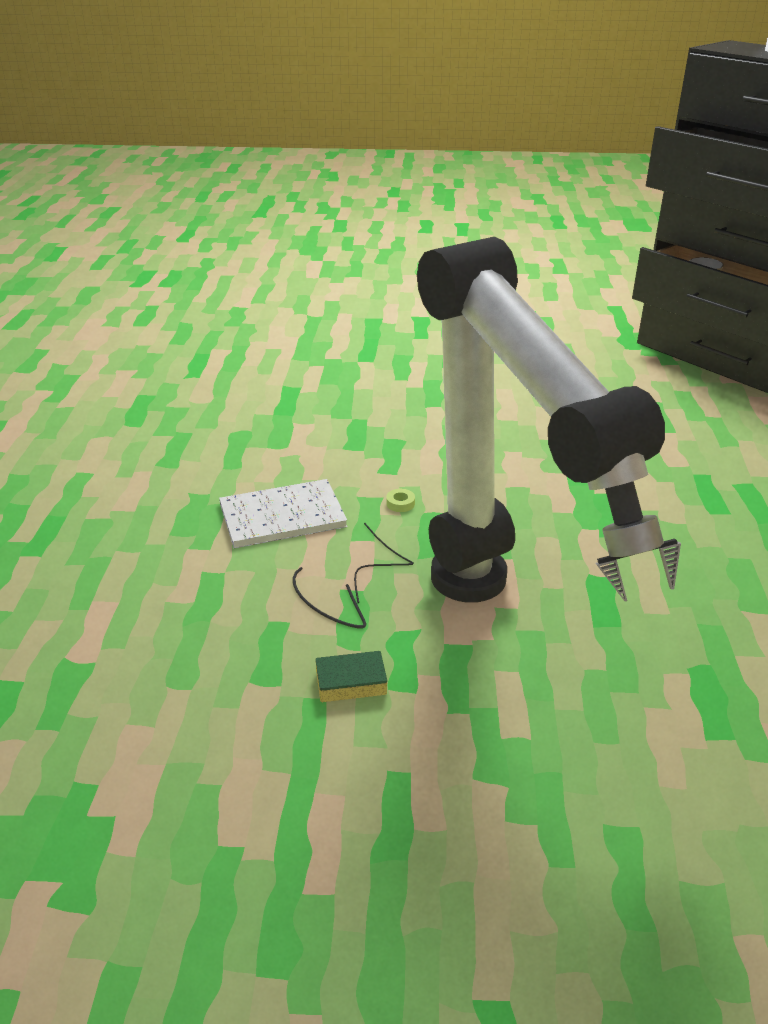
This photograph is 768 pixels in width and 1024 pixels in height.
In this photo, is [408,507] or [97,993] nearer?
[97,993]

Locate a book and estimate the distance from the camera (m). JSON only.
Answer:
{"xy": [282, 513], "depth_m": 1.874}

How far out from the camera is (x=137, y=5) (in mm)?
4073

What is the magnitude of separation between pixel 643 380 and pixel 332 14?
2.662 m

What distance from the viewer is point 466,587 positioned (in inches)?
65.19

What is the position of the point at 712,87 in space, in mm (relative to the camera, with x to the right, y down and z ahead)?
(775, -1001, 2135)

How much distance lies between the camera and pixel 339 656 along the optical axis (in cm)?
151.2

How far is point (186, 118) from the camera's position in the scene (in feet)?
14.242

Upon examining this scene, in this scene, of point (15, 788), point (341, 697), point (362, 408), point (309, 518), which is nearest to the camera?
point (15, 788)

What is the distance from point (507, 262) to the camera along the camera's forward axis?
1.408 m

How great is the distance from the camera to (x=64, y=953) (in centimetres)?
113.2

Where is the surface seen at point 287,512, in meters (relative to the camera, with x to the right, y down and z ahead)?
(-0.200, 0.001, 1.877)

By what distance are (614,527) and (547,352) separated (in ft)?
0.877

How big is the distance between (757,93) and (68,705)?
1.954m

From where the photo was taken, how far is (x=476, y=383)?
1.481 m

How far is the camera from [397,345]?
2.576m

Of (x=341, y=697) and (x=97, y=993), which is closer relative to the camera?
(x=97, y=993)

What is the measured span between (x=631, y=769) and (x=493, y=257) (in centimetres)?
80.8
